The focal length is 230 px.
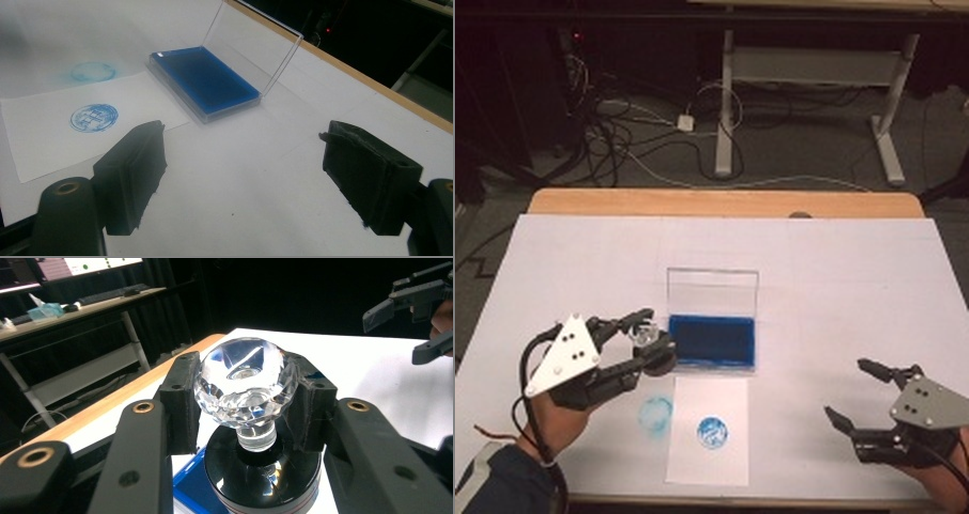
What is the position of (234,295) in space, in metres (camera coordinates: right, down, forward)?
(0.052, -0.544, 1.375)

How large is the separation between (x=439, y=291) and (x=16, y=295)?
174.0cm

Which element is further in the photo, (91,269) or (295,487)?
(91,269)

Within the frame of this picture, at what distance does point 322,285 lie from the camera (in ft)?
3.37

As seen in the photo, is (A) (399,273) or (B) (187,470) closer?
(B) (187,470)

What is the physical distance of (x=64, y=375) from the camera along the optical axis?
148.0cm

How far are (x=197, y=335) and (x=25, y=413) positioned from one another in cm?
114.4

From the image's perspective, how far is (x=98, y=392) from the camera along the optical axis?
1.72m

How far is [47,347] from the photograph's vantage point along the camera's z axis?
1.39 metres

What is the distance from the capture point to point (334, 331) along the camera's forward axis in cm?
106.5

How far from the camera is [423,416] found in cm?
28.9

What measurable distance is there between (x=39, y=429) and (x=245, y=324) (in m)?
1.45

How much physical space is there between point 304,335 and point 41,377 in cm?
154.3

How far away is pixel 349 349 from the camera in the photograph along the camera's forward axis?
473 millimetres

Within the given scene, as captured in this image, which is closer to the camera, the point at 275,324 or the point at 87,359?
the point at 275,324

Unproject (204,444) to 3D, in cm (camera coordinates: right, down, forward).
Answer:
(-2.6, 7.4, 28.7)

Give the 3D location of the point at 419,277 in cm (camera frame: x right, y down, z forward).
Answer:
(22.4, -12.5, 26.6)

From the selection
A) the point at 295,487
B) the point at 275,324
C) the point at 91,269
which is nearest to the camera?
the point at 295,487

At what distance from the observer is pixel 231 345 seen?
0.303ft

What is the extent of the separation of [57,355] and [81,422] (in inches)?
51.60

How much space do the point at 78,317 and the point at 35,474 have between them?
1179 millimetres

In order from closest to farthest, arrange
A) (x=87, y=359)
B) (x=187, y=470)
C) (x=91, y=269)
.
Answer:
(x=187, y=470), (x=91, y=269), (x=87, y=359)

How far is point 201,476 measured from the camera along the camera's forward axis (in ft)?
0.81
